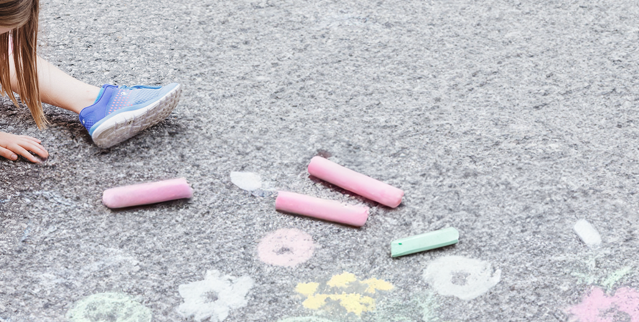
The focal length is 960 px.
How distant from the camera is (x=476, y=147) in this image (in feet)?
8.20

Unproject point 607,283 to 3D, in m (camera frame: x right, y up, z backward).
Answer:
(0.61, -0.26, -2.09)

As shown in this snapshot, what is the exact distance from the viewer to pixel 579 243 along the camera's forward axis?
7.20ft

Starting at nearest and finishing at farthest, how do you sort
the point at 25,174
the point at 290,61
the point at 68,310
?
the point at 68,310 → the point at 25,174 → the point at 290,61

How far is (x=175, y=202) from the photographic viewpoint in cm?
230

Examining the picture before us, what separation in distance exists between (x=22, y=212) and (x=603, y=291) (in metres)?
1.32

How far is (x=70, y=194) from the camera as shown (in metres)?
2.32

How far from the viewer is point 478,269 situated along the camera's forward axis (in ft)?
6.99

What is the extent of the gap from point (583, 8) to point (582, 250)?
3.88 feet

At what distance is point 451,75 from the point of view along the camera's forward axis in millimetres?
2783

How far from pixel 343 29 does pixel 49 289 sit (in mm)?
1328

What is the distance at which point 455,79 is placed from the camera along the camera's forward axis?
2763 millimetres

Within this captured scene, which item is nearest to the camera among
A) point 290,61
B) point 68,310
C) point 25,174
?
point 68,310

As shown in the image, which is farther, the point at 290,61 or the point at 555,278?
the point at 290,61

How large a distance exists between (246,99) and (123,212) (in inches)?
22.0

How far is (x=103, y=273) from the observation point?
209 centimetres

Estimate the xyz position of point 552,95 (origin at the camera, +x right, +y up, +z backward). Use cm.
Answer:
(65, 18, -270)

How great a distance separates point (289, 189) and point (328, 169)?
11 centimetres

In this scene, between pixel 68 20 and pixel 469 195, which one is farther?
pixel 68 20

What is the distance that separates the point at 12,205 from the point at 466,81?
129 centimetres

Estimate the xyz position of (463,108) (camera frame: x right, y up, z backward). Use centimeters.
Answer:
(39, 14, -264)

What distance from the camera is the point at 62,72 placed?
2.59 m

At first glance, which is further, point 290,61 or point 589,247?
point 290,61
